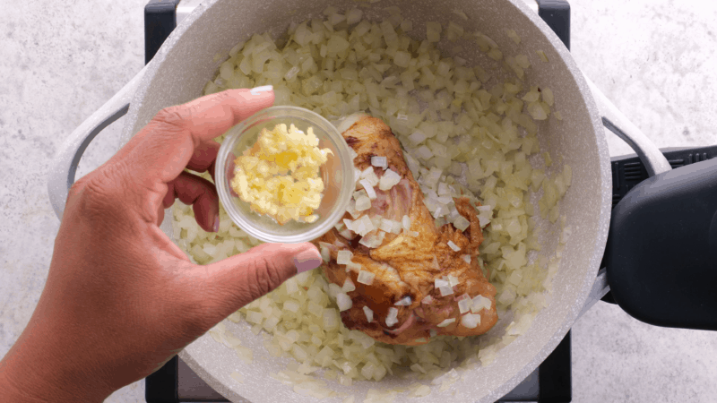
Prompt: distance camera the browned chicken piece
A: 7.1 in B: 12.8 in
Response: B

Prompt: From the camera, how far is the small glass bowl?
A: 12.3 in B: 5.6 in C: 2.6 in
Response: A

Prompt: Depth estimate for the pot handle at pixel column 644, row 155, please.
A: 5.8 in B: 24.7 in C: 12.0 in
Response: C

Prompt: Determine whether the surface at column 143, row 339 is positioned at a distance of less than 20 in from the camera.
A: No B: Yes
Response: B

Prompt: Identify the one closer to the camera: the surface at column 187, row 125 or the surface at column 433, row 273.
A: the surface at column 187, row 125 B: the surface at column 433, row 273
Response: A

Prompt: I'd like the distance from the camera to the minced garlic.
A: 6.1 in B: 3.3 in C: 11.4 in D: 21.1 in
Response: C

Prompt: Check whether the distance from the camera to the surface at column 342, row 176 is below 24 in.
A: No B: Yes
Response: B

